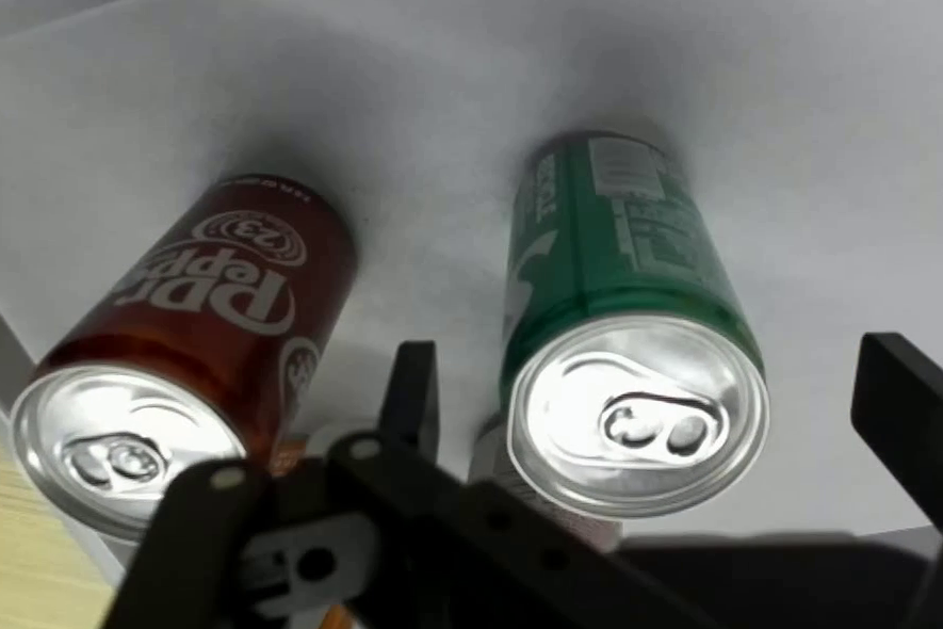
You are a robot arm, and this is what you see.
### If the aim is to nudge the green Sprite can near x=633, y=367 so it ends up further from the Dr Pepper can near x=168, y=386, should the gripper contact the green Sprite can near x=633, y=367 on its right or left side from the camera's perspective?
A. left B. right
A

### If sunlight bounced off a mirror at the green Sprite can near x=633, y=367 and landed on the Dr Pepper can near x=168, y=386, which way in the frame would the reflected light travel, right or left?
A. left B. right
A

